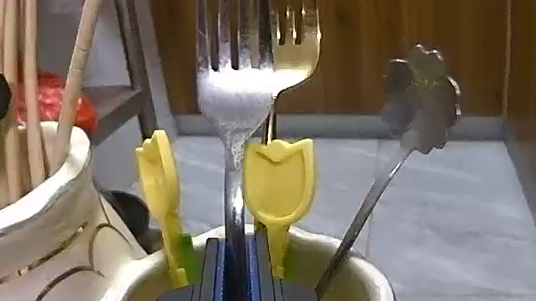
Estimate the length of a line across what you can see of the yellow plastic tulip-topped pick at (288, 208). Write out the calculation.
Actual size ~ 1.5 cm
Opposite edges: (250, 208), (309, 208)
Apparent size = 309 - 250 = 59 px
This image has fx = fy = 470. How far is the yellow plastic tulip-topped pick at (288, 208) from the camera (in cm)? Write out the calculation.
Depth = focal length * actual size / apparent size = 470 * 1.5 / 59 = 11.9 cm
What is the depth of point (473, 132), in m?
1.412
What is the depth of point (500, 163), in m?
1.279
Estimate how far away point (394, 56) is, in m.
1.403
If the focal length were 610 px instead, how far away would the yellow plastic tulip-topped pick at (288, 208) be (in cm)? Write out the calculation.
Depth = focal length * actual size / apparent size = 610 * 1.5 / 59 = 15.5 cm
